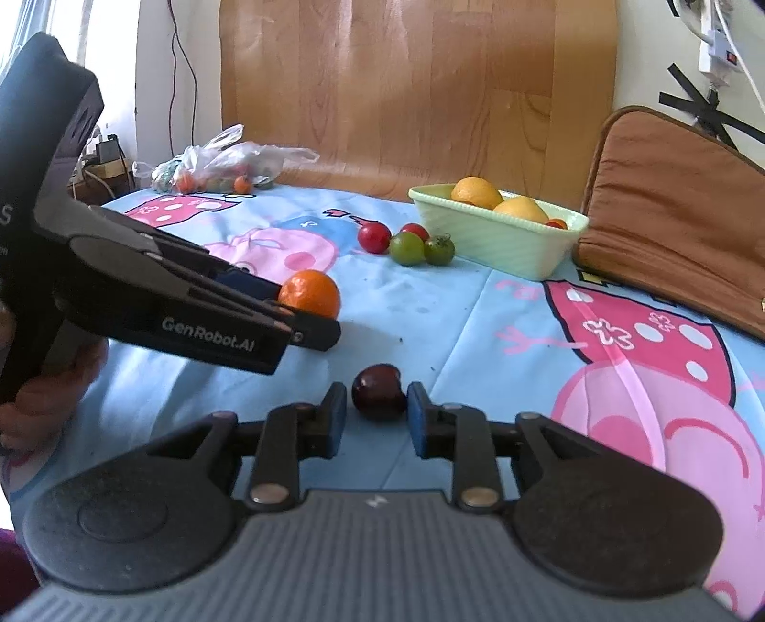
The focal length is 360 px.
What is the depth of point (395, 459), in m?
0.140
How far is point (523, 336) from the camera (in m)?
0.217
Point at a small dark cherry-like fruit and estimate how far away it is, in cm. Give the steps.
Position in the image: (378, 393)
Opposite edges: (371, 365), (384, 422)
Size in the image = sqrt((384 - 371)**2 + (422 - 365)**2) = 58 px
Physical size ~ 2.5 cm
Depth = focal length * physical size / size in the image = 360 * 2.5 / 58 = 15.5 cm
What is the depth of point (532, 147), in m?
0.439
